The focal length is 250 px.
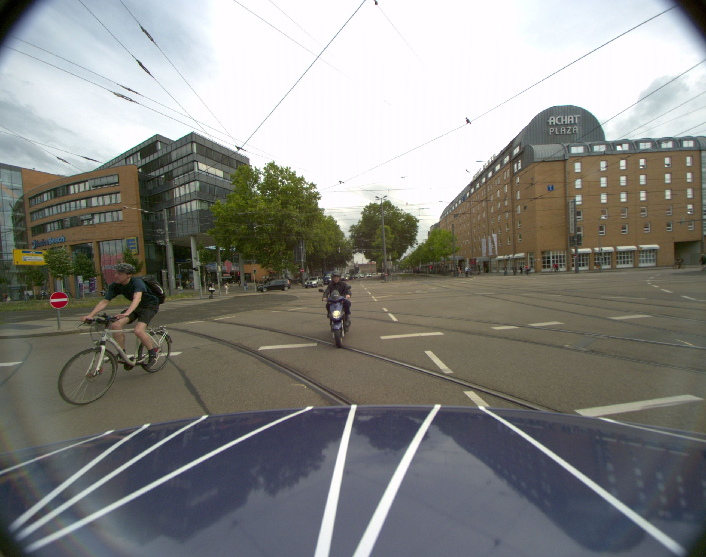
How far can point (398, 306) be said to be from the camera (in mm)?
12717

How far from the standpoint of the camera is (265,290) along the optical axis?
3074 cm

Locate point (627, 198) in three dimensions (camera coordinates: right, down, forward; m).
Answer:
(47.39, -14.38, 43.01)

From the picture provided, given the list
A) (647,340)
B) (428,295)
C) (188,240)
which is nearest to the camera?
(647,340)

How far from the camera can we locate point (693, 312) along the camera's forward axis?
7.94 metres

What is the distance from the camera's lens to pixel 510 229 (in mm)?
51530

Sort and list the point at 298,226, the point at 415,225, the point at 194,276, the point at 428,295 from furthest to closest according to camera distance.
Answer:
the point at 415,225 → the point at 194,276 → the point at 298,226 → the point at 428,295

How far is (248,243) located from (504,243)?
2042 inches

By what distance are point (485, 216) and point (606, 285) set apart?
5227 cm

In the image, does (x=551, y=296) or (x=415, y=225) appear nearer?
(x=551, y=296)

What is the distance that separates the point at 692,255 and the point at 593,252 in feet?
63.4

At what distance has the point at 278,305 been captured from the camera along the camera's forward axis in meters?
15.6

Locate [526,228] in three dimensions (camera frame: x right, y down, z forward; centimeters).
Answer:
(3204, -983, 4617)

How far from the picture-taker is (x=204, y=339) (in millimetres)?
7541

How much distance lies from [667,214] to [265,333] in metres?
69.7

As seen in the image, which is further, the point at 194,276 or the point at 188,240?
the point at 194,276

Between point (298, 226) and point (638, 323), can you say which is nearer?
point (638, 323)

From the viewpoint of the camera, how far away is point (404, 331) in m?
7.45

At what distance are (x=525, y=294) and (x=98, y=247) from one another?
220 feet

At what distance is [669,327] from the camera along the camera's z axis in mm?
6311

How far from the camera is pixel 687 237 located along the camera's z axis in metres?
43.4

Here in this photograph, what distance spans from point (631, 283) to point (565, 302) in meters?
12.6

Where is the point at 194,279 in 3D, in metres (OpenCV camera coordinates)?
(-34.00, -0.46, 52.85)
